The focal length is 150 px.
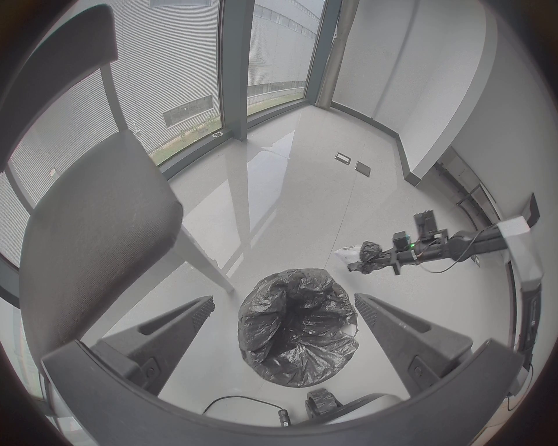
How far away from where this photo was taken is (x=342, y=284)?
54.5 cm

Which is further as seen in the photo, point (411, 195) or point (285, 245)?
point (411, 195)

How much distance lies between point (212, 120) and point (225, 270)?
0.94 m

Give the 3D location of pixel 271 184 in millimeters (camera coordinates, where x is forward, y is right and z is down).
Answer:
(770, -40, -207)

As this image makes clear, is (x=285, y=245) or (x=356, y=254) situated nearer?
(x=356, y=254)

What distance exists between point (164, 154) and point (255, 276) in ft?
2.63

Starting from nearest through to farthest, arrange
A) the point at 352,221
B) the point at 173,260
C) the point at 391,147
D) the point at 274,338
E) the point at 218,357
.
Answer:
1. the point at 173,260
2. the point at 274,338
3. the point at 218,357
4. the point at 352,221
5. the point at 391,147

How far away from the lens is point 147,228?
0.331ft

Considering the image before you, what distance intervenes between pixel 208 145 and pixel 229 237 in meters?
0.63

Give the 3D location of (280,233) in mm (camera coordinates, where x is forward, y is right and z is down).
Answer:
(625, 7, 41)

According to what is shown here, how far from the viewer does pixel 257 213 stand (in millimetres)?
663

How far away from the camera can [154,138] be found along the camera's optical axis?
55.7 centimetres

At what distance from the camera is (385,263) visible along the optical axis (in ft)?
1.19

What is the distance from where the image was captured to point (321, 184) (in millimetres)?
825

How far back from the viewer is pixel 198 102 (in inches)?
25.72

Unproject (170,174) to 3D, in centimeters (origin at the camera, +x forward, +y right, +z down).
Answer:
(68.0, -58.3, -26.5)

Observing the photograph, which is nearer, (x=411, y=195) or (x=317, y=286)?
(x=317, y=286)

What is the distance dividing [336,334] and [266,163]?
869 mm

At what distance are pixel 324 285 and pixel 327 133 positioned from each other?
4.614ft

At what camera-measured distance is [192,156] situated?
755 millimetres

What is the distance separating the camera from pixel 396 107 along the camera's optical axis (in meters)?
1.39

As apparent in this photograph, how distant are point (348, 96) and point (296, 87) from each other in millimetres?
812

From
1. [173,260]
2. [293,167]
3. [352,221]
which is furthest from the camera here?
[293,167]
